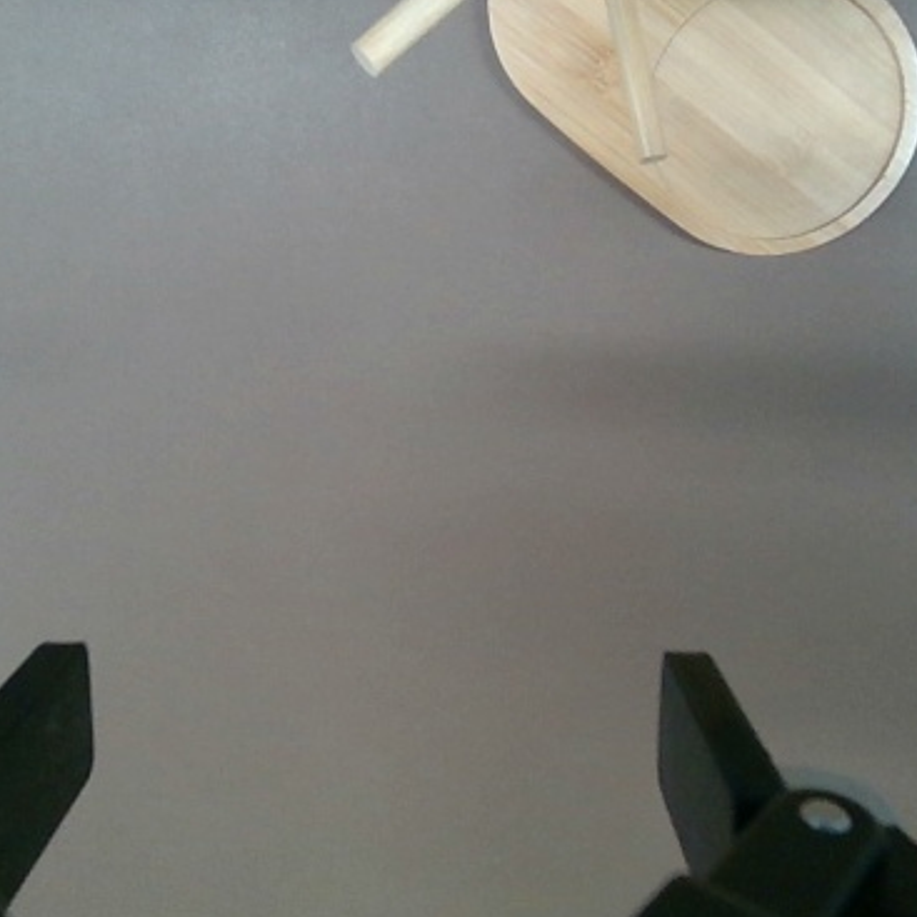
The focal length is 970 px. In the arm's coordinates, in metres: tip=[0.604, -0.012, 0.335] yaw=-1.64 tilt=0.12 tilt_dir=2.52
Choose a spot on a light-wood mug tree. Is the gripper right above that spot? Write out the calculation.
Light-wood mug tree: pixel (683, 33)
Going straight down, the gripper lands at: (459, 333)
Gap right in the picture ≈ 0.108 m
Gap up in the picture ≈ 0.144 m
Picture right, in the arm's axes = (cos(yaw), sin(yaw)) = (cos(-1.64), sin(-1.64)) = (-0.069, -0.998)
Picture up, in the arm's axes = (-sin(yaw), cos(yaw)) = (0.998, -0.069)
Move = gap right × picture right + gap up × picture up = 0.108 × (-0.069, -0.998) + 0.144 × (0.998, -0.069) = (0.136, -0.118) m
Target = tip + move = (0.604, -0.012) + (0.136, -0.118) = (0.740, -0.130) m
Distance to move = √(0.136² + (-0.118)²) = 0.180 m
Lined up (within 0.02 m)? 0.180 ≥ 0.02, so no
